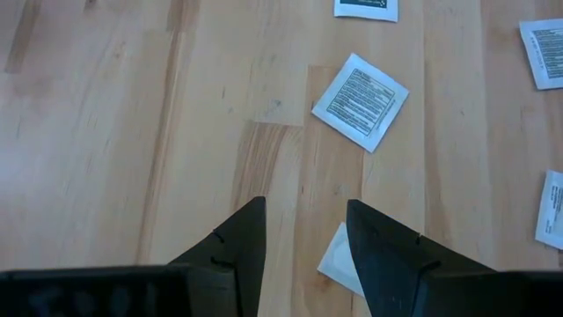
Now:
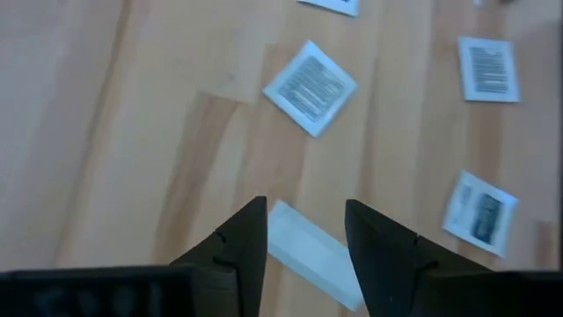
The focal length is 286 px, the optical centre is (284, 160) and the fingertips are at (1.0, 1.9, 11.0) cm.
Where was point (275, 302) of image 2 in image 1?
out of view
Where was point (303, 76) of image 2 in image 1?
[351, 90]
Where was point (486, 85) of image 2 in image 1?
[558, 70]
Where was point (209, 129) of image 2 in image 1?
[262, 155]
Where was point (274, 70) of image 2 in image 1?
[320, 88]
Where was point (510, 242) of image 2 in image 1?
out of view
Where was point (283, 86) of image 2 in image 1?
[331, 104]
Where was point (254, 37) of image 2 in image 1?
[296, 59]
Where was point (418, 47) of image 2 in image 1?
[471, 41]
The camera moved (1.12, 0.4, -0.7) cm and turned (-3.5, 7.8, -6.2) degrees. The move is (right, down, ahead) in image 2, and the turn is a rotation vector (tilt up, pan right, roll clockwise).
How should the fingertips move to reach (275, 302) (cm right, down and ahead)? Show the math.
Same point in image 1: out of view, so can't triangulate
Estimated depth ≈ 19.1 cm
Right of the camera = (x − centre x) × depth / focal length = (275 − 284) × 19.1 / 286 = -0.6 cm
Down from the camera = (y − centre y) × depth / focal length = (302 − 160) × 19.1 / 286 = 9.5 cm
Offset = (right, down, depth) − fingertips = (-0.6, 9.5, 19.1) − (1.0, 1.9, 11.0) = (-1.6, 7.6, 8.1) cm
Between the fingers? no
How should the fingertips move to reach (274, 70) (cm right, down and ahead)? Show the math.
Same point in image 1: (320, 88)
Lens distortion: small
Without the rotation = (320, 88) rotated by (3.5, -7.8, 6.2) degrees = (290, 72)
Parallax in x = 290 − 274 = 16 px
Pixels from centre = 290 − 284 = 6 px
Depth = (focal length × move right − pixels from centre × move ahead) / parallax = (286 × 1.12 − 6 × (-0.7)) / 16 = (320.32 − (-4.2)) / 16 = 324.52 / 16 = 20.3 cm
Right of the camera = (x − centre x) × depth / focal length = (274 − 284) × 20.3 / 286 = -0.7 cm
Down from the camera = (y − centre y) × depth / focal length = (70 − 160) × 20.3 / 286 = -6.4 cm
Offset = (right, down, depth) − fingertips = (-0.7, -6.4, 20.3) − (1.0, 1.9, 11.0) = (-1.7, -8.3, 9.3) cm
Between the fingers? no
